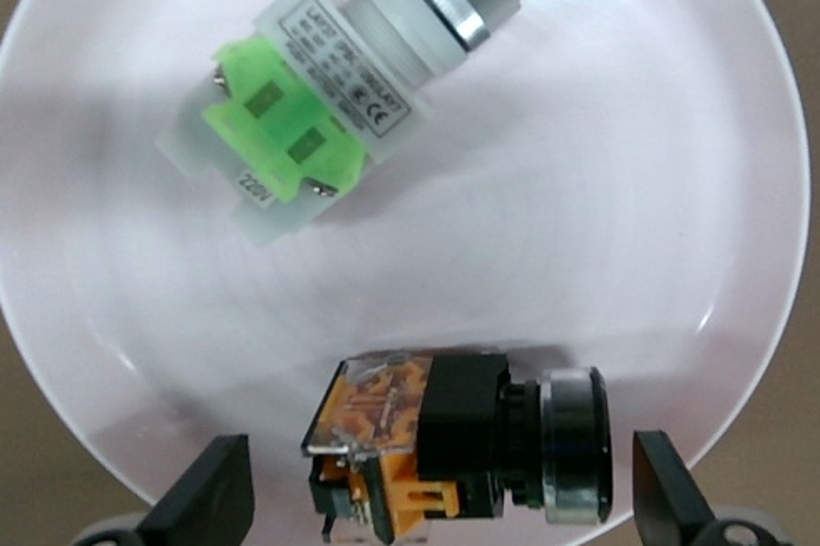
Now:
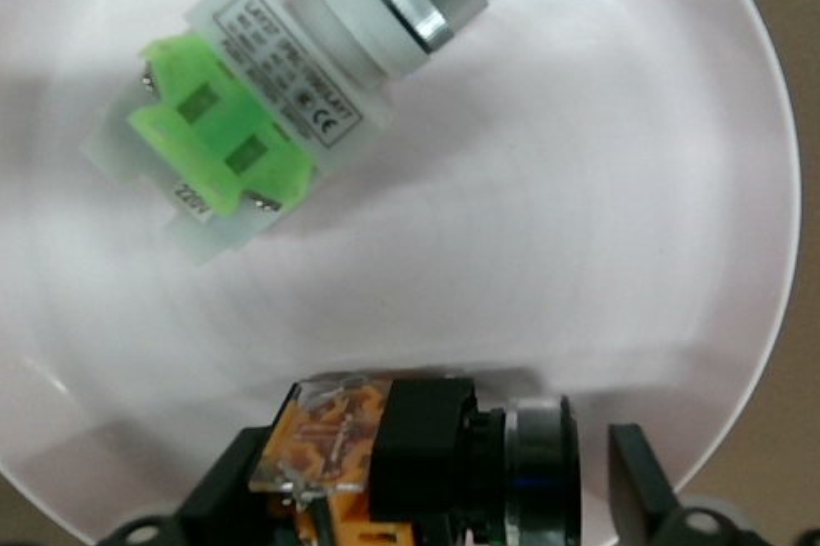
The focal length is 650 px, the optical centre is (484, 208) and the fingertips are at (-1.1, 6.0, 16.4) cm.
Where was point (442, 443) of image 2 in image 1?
[483, 410]
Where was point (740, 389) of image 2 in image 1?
[753, 366]
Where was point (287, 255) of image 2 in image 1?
[336, 241]
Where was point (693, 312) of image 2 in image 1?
[710, 292]
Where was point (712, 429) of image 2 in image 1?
[727, 405]
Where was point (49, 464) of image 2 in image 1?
[121, 436]
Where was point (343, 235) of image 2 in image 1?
[388, 222]
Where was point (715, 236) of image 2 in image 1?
[730, 222]
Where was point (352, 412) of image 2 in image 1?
[396, 386]
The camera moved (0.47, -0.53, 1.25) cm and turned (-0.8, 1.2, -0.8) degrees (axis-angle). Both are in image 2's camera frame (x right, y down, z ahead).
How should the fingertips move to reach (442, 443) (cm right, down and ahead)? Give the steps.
Match in image 1: (483, 410)
Lens distortion: small
Corrected for the turn = (483, 410) rotated by (0.8, -1.2, 0.8) degrees = (467, 400)
Parallax in y = 400 - 443 = -43 px
Pixels from centre = 400 - 208 = 192 px
Depth = (focal length * move down - pixels from centre * move ahead) / parallax = (650 * (-0.53) - 192 * 1.25) / (-43) = (-344.5 - 240) / (-43) = -584.5 / (-43) = 13.6 cm
Right of the camera = (x - centre x) * depth / focal length = (442 - 484) * 13.6 / 650 = -0.9 cm
Down from the camera = (y - centre y) * depth / focal length = (443 - 208) * 13.6 / 650 = 4.9 cm
Offset = (right, down, depth) - fingertips = (-0.9, 4.9, 13.6) - (-1.1, 6.0, 16.4) = (0.2, -1.1, -2.8) cm
Is that point where the fingertips would close? maybe
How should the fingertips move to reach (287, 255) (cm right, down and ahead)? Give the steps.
Match in image 1: (336, 241)
Lens distortion: small
Corrected for the turn = (336, 241) rotated by (0.8, -1.2, 0.8) degrees = (321, 230)
Parallax in x = 321 - 287 = 34 px
Pixels from centre = 321 - 484 = -163 px
Depth = (focal length * move right - pixels from centre * move ahead) / parallax = (650 * 0.47 - (-163) * 1.25) / 34 = (305.5 - (-203.75)) / 34 = 509.25 / 34 = 15.0 cm
Right of the camera = (x - centre x) * depth / focal length = (287 - 484) * 15.0 / 650 = -4.5 cm
Down from the camera = (y - centre y) * depth / focal length = (255 - 208) * 15.0 / 650 = 1.1 cm
Offset = (right, down, depth) - fingertips = (-4.5, 1.1, 15.0) - (-1.1, 6.0, 16.4) = (-3.4, -4.9, -1.4) cm
Is that point where the fingertips would close? no
